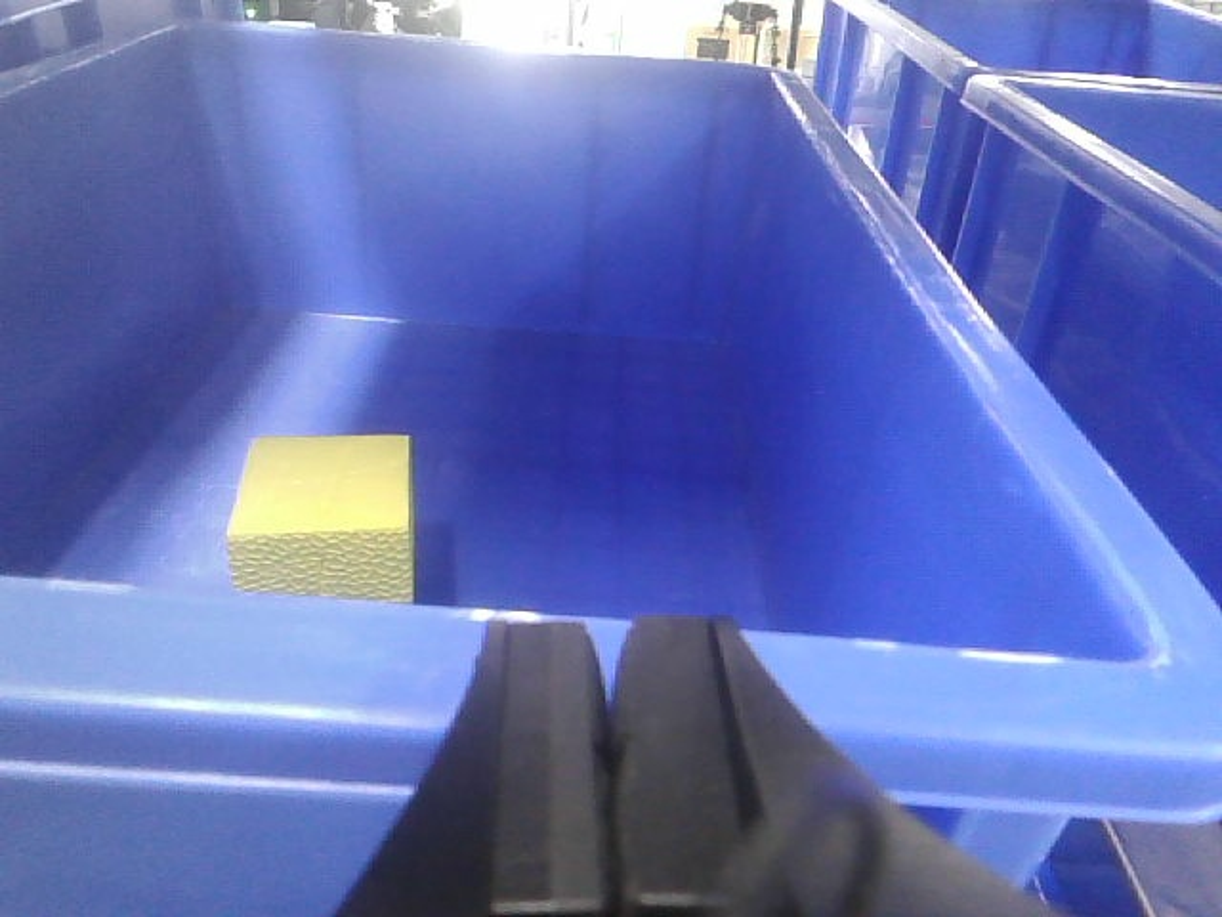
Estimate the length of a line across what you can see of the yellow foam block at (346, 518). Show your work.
Physical size ≈ 5.8 cm
Edge pixels: (231, 518), (413, 518)
Apparent size = 413 − 231 = 182 px
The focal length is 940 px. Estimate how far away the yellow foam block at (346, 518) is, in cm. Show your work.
Depth = focal length × physical size / apparent size = 940 × 5.8 / 182 = 30.0 cm
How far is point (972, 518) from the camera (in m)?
0.216
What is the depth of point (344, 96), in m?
0.516
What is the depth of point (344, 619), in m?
0.159
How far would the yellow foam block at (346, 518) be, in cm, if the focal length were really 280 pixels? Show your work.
Depth = focal length × physical size / apparent size = 280 × 5.8 / 182 = 8.9 cm
